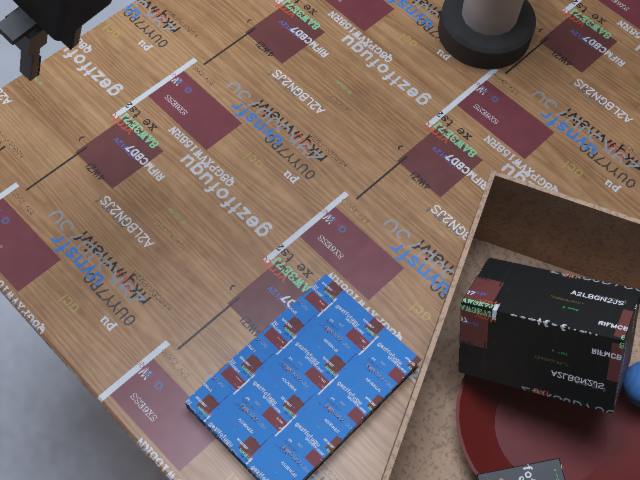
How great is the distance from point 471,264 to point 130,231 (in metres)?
0.343

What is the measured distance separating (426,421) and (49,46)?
4.636 feet

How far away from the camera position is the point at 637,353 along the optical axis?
2.813 feet

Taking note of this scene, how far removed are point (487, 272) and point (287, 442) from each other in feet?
0.755

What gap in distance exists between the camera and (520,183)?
80.5cm

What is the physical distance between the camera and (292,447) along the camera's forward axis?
0.786m

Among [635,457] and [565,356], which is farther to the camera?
[635,457]

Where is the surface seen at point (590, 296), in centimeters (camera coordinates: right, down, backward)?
(22.6, 4.7, -75.0)

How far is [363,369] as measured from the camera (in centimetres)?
82.2

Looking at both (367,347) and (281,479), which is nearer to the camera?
(281,479)

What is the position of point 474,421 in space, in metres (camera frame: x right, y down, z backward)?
(0.138, 0.163, -0.805)

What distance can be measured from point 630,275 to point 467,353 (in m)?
0.201

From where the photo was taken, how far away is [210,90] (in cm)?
99.0

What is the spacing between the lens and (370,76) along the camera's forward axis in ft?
3.304

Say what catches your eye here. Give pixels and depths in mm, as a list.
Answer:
- box [548,333]: 728 mm

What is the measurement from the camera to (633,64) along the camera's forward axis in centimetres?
102.8

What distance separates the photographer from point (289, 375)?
81.7 cm

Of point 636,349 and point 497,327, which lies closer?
point 497,327
